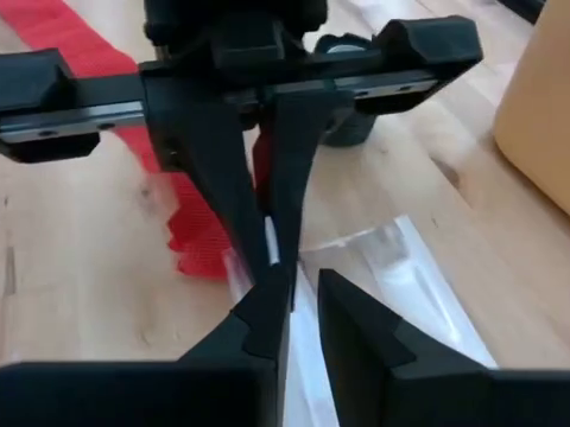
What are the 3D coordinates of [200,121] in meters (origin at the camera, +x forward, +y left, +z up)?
(0.123, 0.027, 0.030)

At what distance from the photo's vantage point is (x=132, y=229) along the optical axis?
197mm

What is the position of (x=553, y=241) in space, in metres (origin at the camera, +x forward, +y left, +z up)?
(0.225, -0.154, -0.016)

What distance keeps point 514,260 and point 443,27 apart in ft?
0.441

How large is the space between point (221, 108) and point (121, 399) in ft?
0.339

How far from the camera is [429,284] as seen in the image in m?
0.198

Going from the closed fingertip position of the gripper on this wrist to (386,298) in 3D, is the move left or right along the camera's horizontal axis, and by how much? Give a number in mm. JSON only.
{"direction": "right", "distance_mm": 43}

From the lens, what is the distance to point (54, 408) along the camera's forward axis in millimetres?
35

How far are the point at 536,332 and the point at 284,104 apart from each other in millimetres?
162

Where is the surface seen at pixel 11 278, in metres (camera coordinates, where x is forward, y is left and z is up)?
(0.173, 0.128, -0.030)

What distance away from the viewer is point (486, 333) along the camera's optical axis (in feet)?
0.604

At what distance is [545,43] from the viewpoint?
0.708 ft

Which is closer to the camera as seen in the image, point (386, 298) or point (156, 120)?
point (156, 120)

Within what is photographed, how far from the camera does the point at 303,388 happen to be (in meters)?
0.159

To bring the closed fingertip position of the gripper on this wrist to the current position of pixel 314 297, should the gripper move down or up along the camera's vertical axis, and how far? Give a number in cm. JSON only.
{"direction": "down", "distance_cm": 2.1}

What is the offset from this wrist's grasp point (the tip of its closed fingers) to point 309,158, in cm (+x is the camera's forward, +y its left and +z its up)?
(2.3, -0.2, 3.8)

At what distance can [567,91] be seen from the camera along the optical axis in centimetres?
20.5

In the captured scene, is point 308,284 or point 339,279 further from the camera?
point 308,284

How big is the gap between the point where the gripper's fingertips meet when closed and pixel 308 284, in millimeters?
82

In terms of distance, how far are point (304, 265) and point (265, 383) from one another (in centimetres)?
15.8

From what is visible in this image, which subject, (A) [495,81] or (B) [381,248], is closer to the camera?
(B) [381,248]

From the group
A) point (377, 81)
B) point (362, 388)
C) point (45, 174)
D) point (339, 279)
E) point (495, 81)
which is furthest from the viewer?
point (495, 81)

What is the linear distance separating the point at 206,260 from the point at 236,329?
123mm

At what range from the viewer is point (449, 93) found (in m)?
0.310

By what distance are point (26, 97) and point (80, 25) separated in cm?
24.4

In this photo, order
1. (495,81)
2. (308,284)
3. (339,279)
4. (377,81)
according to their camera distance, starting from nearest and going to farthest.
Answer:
(339,279), (377,81), (308,284), (495,81)

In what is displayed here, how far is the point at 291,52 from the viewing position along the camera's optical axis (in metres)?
0.130
